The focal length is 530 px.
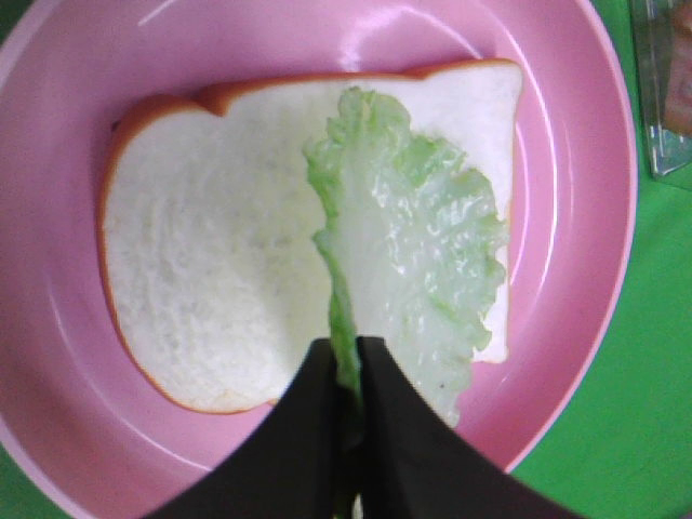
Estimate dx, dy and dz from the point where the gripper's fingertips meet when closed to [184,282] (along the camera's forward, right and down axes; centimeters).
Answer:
(2.1, -4.2, -1.9)

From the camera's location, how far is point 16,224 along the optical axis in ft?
0.424

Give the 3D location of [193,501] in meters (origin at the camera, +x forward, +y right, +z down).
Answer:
(0.062, -0.017, 0.031)

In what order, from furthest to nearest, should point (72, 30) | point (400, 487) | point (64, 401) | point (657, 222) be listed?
point (657, 222)
point (64, 401)
point (72, 30)
point (400, 487)

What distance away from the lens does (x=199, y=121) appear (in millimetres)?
139

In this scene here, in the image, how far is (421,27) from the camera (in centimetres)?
16.9

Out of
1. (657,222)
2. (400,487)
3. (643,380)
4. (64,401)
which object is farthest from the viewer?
(643,380)

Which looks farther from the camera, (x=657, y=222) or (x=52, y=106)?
(x=657, y=222)

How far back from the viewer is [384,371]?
3.89 inches

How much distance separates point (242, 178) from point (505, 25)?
3.98 inches

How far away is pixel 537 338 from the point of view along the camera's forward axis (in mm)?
215

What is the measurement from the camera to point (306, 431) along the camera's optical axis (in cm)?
8.0

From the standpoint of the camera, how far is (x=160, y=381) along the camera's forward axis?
148mm

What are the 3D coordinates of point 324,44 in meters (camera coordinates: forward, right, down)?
(0.161, -0.006, -0.057)

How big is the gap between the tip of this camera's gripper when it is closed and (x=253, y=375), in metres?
0.046

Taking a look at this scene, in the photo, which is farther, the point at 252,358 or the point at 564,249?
the point at 564,249

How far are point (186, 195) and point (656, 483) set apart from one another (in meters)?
0.308

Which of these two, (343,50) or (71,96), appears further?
(343,50)

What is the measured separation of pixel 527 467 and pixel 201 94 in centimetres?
22.0

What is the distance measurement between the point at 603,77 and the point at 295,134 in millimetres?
107

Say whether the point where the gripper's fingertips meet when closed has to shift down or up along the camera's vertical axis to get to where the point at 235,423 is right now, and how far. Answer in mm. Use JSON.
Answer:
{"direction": "down", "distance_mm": 29}

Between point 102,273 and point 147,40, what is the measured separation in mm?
61

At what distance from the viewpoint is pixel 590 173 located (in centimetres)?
19.7

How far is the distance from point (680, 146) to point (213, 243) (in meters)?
0.209

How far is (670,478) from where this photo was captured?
30.5 centimetres

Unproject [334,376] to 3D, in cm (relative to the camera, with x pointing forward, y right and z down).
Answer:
(10.0, -0.2, 2.6)

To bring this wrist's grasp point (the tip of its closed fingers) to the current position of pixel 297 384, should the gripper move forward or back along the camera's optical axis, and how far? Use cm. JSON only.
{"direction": "back", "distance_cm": 2.6}
